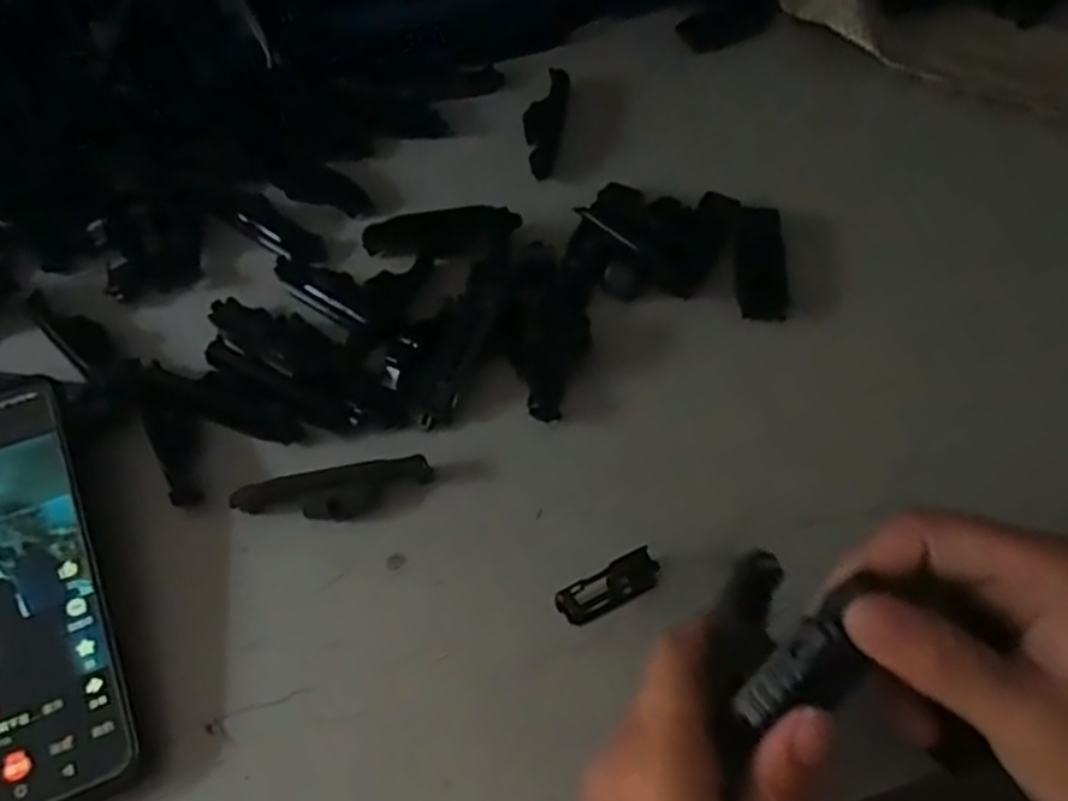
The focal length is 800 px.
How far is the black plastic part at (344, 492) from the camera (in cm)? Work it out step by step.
Edges: (229, 506), (434, 472)
Real size ~ 8.6 cm
Size in the image = sqrt((434 - 229)**2 + (506 - 472)**2) = 208 px
Depth = focal length * real size / size in the image = 800 * 8.6 / 208 = 33.1 cm
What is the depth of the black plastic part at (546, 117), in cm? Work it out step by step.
Edges: (558, 68), (536, 179)
Real size ~ 6.2 cm
Size in the image = sqrt((558 - 536)**2 + (179 - 68)**2) = 113 px
Depth = focal length * real size / size in the image = 800 * 6.2 / 113 = 43.9 cm
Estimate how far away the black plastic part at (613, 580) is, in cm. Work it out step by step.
Edges: (560, 613), (656, 561)
Real size ~ 4.2 cm
Size in the image = sqrt((656 - 560)**2 + (613 - 561)**2) = 109 px
Depth = focal length * real size / size in the image = 800 * 4.2 / 109 = 30.8 cm
